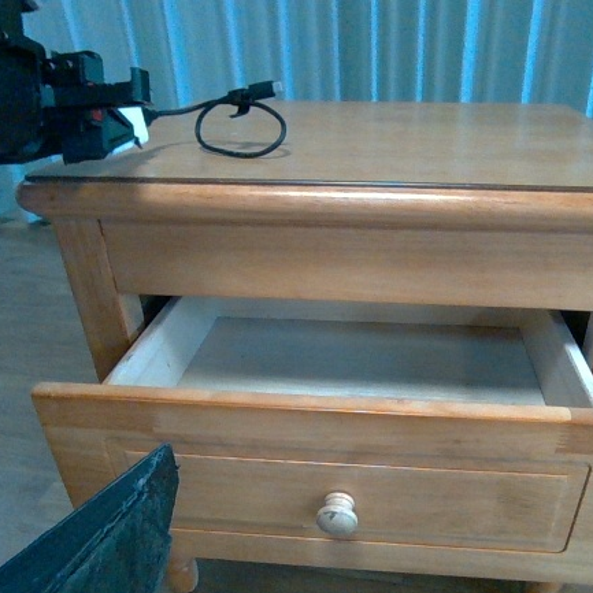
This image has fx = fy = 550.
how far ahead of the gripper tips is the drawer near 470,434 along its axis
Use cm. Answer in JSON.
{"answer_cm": 16.2}

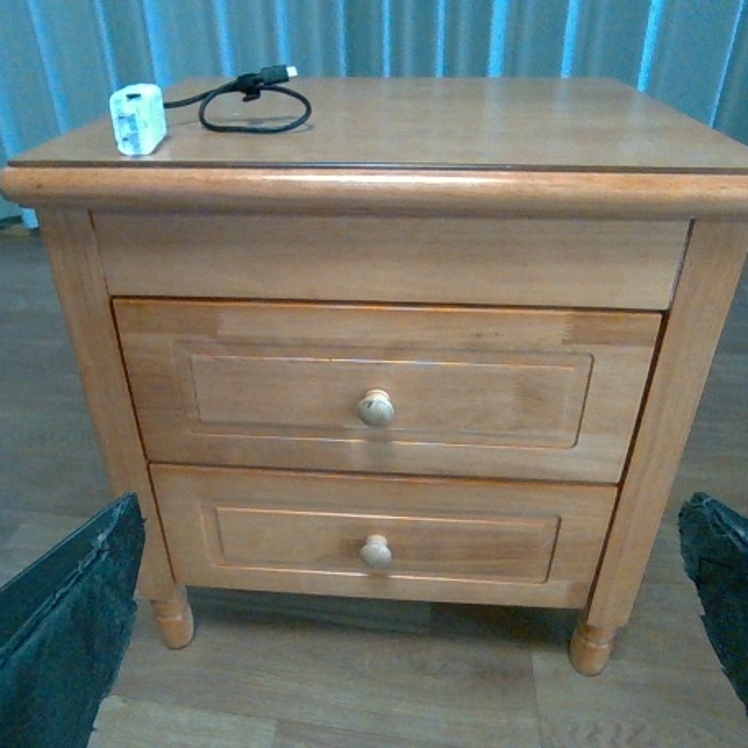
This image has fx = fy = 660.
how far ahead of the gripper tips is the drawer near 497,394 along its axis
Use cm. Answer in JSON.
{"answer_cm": 31.6}

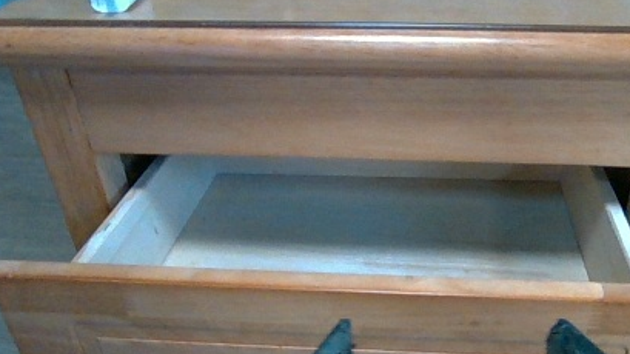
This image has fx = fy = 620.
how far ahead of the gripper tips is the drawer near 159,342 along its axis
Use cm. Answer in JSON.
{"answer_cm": 17.0}

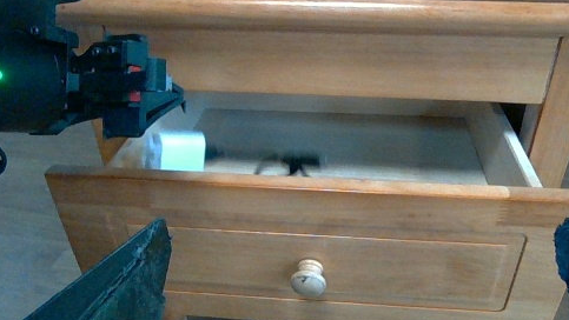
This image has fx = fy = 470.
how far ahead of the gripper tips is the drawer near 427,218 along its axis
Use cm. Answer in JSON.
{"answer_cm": 16.2}

